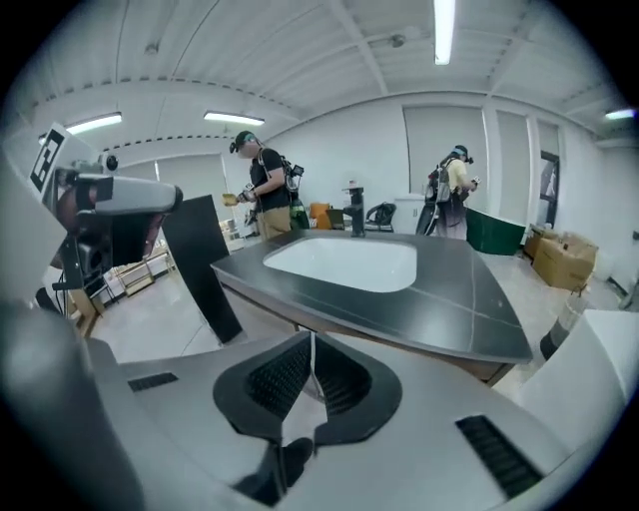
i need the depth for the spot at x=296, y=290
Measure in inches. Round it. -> 12
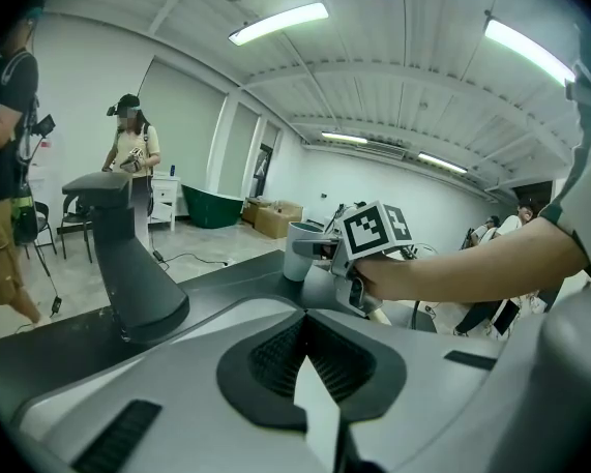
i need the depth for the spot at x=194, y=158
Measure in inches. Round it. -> 94
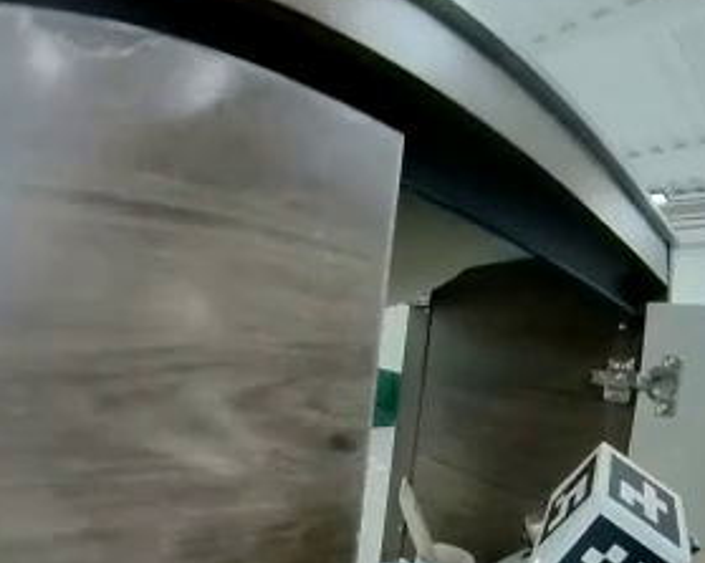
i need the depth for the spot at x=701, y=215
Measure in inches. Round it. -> 133
